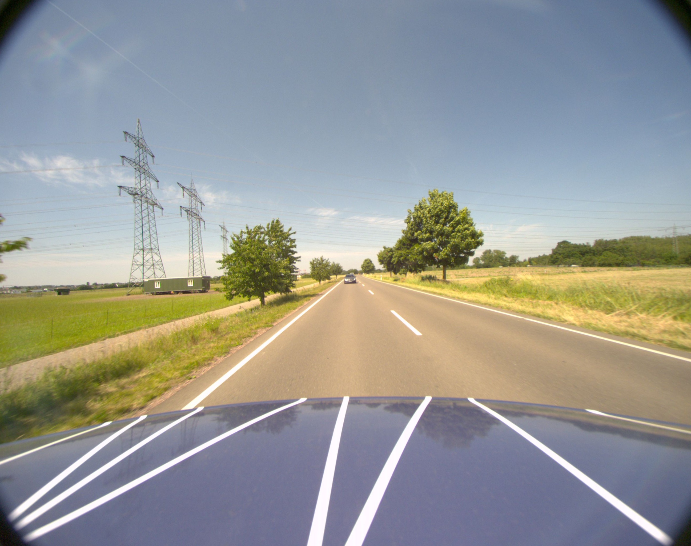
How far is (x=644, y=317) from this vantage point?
21.4 ft

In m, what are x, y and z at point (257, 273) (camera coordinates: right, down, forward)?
(-4.71, -0.13, 12.83)

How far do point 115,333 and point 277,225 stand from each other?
1043 centimetres

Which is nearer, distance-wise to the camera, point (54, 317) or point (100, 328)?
point (100, 328)

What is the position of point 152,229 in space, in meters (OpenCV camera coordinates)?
(-48.58, -11.49, 60.56)

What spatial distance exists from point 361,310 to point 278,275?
604cm

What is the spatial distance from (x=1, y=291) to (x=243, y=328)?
5471 mm

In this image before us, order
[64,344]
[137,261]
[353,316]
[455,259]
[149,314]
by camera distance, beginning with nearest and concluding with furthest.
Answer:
[353,316], [64,344], [149,314], [455,259], [137,261]

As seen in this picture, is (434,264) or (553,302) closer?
(553,302)

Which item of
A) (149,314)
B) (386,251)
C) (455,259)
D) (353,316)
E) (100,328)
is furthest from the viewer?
(386,251)

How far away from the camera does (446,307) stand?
1099 centimetres

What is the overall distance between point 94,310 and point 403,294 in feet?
90.0

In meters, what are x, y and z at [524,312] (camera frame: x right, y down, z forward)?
(6.61, 1.35, 9.01)

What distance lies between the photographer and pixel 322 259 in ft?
154

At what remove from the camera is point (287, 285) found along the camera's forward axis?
50.7 ft

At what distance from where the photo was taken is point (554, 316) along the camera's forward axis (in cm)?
805

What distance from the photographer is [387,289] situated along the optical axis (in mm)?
22560

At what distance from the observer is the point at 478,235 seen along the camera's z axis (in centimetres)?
2328

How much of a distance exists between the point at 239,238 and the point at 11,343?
1142 cm

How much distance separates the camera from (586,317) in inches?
291

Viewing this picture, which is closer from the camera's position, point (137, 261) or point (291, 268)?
point (291, 268)

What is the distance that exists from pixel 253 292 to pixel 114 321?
37.0ft

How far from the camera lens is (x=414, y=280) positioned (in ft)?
95.7
